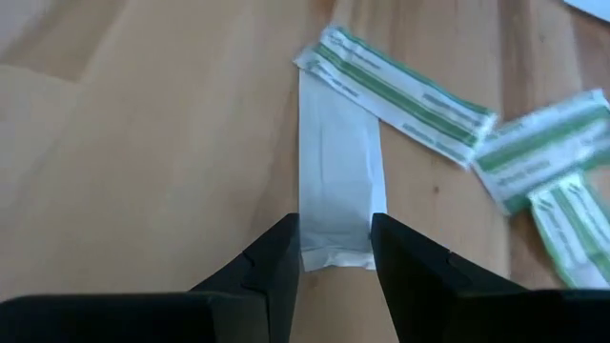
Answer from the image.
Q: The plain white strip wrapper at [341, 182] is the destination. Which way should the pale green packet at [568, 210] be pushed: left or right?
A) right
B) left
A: B
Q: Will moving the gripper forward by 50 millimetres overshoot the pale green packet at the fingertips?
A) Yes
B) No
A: A
